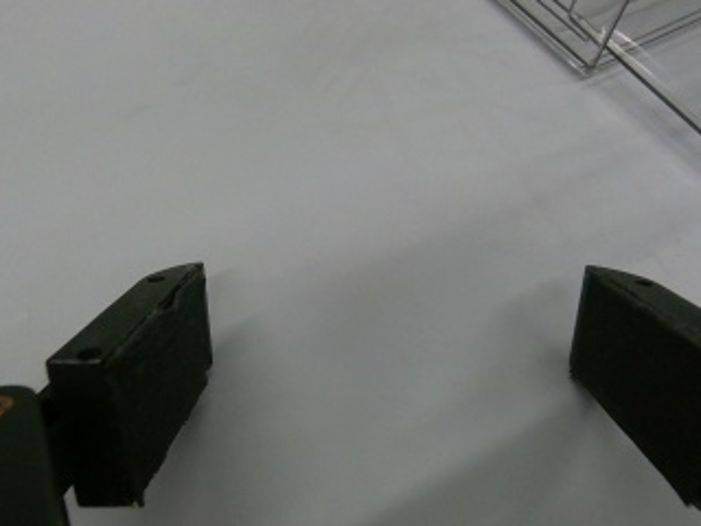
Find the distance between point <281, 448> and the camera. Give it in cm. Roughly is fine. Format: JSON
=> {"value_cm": 10}
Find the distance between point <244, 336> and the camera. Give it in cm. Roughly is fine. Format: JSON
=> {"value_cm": 11}
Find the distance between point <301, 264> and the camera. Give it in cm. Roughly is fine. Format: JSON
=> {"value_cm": 12}
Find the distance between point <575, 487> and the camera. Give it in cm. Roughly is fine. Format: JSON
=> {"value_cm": 9}
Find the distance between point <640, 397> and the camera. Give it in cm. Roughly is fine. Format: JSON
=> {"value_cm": 7}
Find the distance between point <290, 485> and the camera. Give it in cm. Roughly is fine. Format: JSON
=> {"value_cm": 9}
